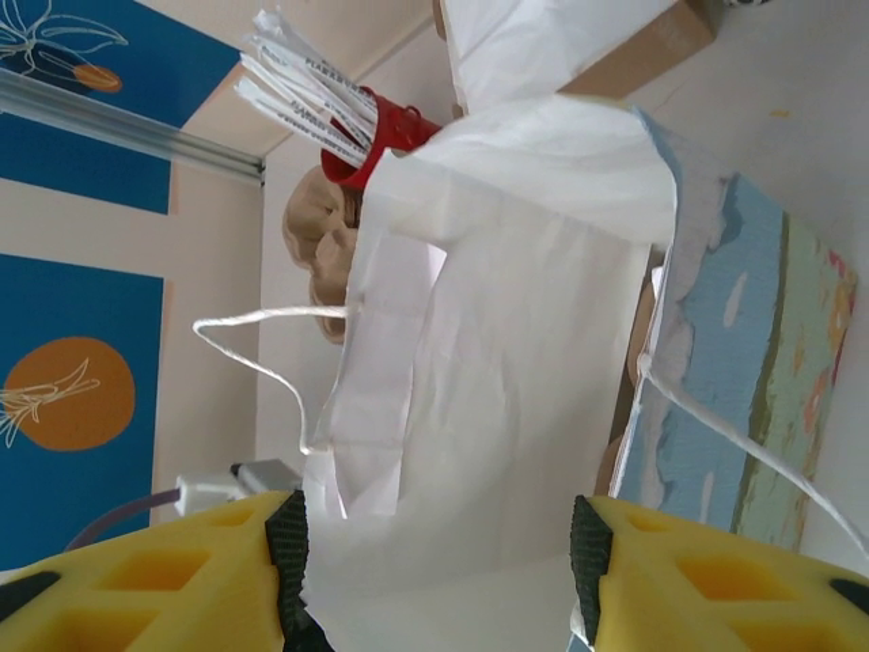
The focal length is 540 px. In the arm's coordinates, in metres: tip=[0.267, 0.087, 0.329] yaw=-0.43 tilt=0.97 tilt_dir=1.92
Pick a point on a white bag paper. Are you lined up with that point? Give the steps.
White bag paper: at (463, 431)
Where the gripper would land if lowered vertically: (764, 458)
Offset right in the picture ~ -0.126 m
Offset up in the picture ~ 0.009 m
Picture right, in the arm's axes = (cos(yaw), sin(yaw)) = (cos(-0.43), sin(-0.43)) = (0.909, -0.417)
Picture up, in the arm's axes = (-sin(yaw), cos(yaw)) = (0.417, 0.909)
Move = offset right * picture right + offset up * picture up = -0.126 * (0.909, -0.417) + 0.009 * (0.417, 0.909) = (-0.111, 0.061) m
New position = tip + move = (0.267, 0.087) + (-0.111, 0.061) = (0.156, 0.148) m
Length of the move = sqrt((-0.111)**2 + 0.061**2) = 0.127 m
Lined up (within 0.02 m)? 0.127 >= 0.02, so no
